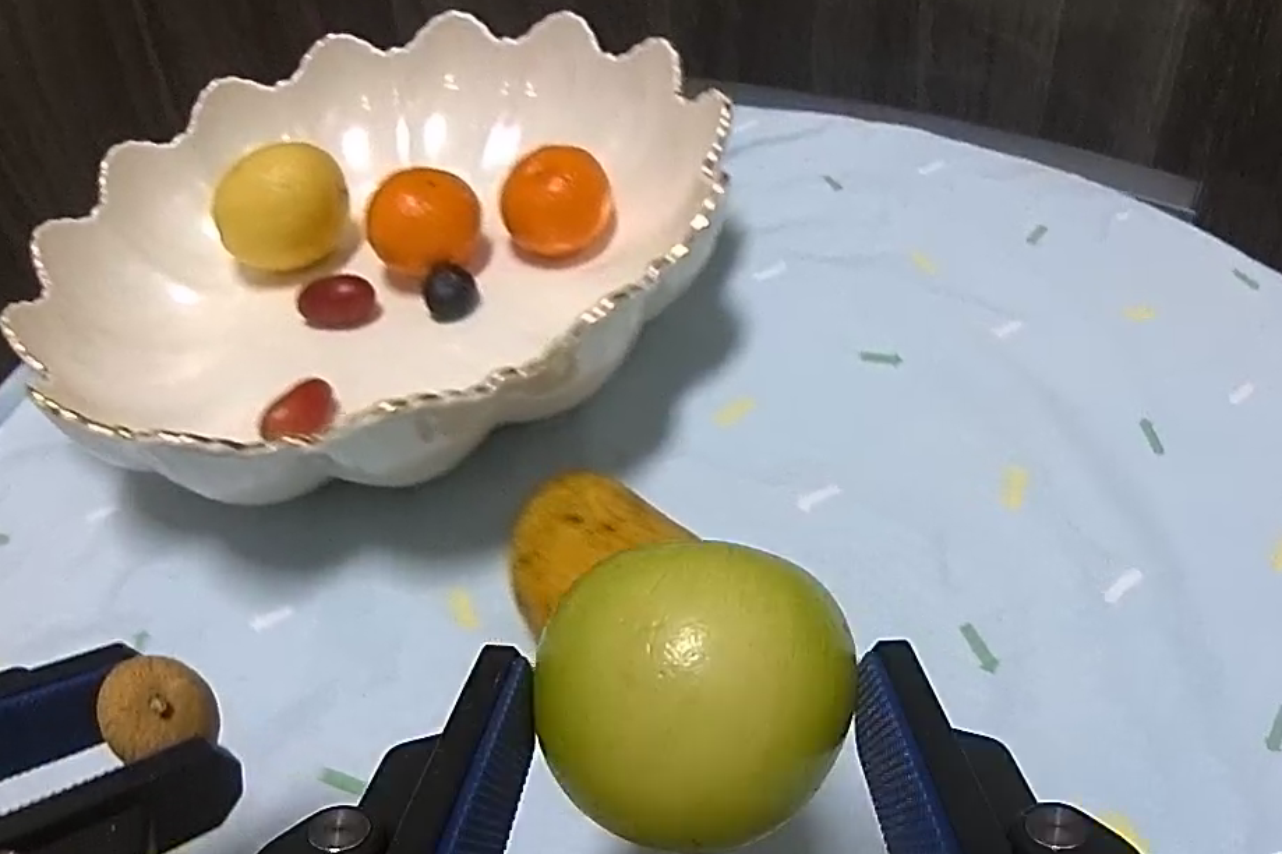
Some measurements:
### Spin the picture half a turn in its own plane. Which side of the green apple at (x=692, y=670) is the blueberry at (x=452, y=292) on then, right or left?
Right.

### Would nudging the camera leftward bring the bowl at (x=158, y=349) closer to the middle of the view?
Yes.

### If a scanner moves across this frame right to left, which of the green apple at (x=692, y=670) or the blueberry at (x=452, y=292) gets scanned earlier?
The green apple.

### Reading the image from its top edge downward, does the blueberry at (x=452, y=292) come before the green apple at (x=692, y=670)?
Yes.

### If the camera were focused on the blueberry at (x=452, y=292), would switching to the small brown fruit at (x=158, y=701) mean focusing farther away?
No.

